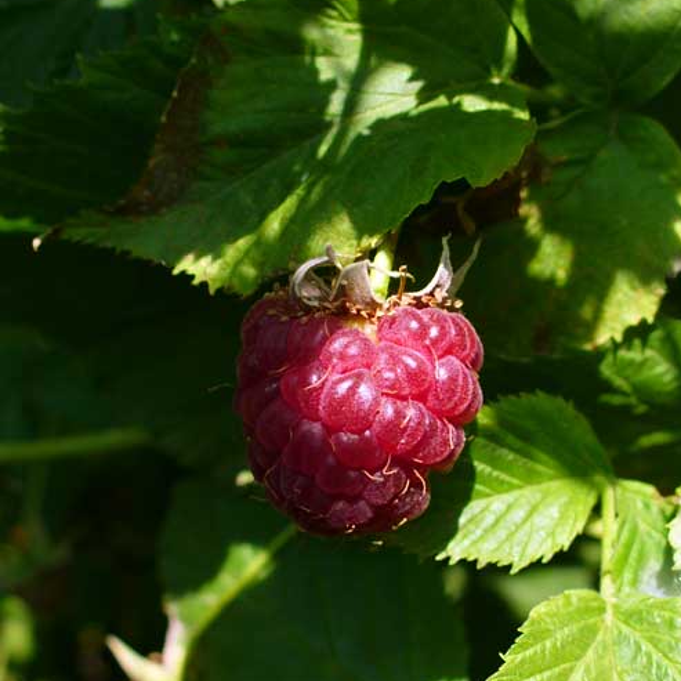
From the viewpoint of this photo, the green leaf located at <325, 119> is 156 mm away.
